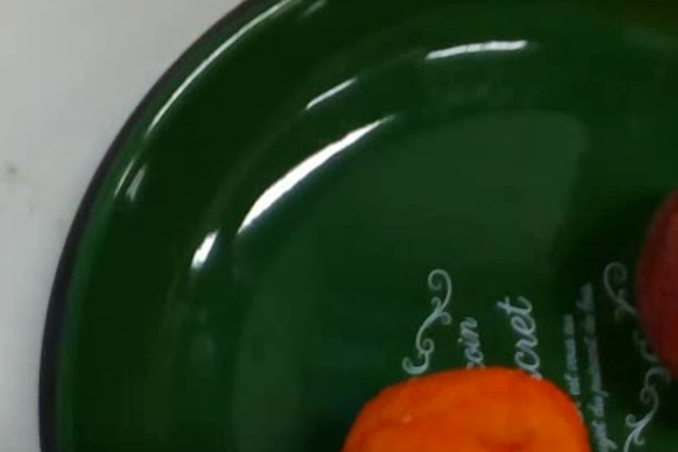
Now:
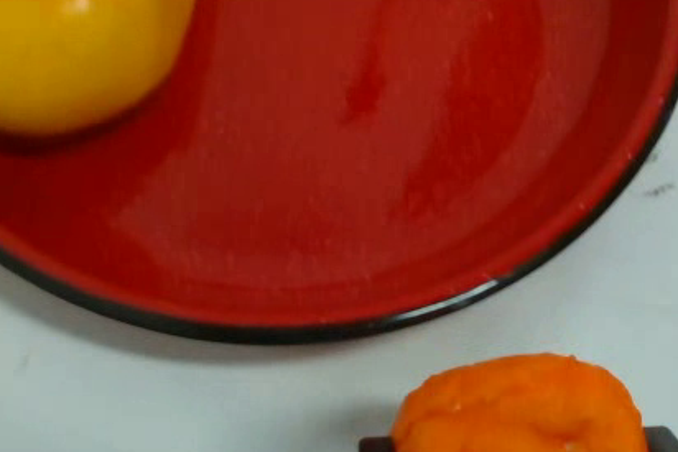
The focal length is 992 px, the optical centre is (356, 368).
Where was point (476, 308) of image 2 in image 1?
out of view
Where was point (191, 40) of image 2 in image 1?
out of view
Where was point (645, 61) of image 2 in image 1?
out of view
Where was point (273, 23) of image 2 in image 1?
out of view
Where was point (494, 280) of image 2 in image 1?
out of view
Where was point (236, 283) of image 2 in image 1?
out of view
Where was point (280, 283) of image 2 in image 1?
out of view
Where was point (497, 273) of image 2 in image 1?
out of view
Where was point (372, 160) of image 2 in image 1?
out of view
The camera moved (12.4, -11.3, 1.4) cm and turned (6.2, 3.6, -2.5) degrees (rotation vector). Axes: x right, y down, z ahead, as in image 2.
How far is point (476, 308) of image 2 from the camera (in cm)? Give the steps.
Match in image 1: out of view, so can't triangulate
Depth ≈ 28.3 cm
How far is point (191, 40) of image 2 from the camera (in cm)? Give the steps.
Match in image 1: out of view, so can't triangulate
Depth ≈ 30.5 cm
